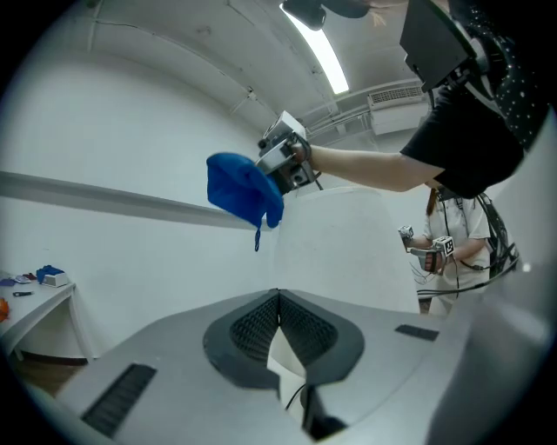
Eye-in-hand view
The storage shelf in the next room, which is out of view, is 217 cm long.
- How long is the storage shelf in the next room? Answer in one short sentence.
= The storage shelf in the next room is 217 cm long.
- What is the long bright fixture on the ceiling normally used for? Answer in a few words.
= Lighting the room
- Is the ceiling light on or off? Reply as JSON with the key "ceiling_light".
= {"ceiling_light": "on"}
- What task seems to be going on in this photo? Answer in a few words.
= Handling a blue fabric item with a gripper
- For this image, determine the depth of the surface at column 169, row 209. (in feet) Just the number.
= 3
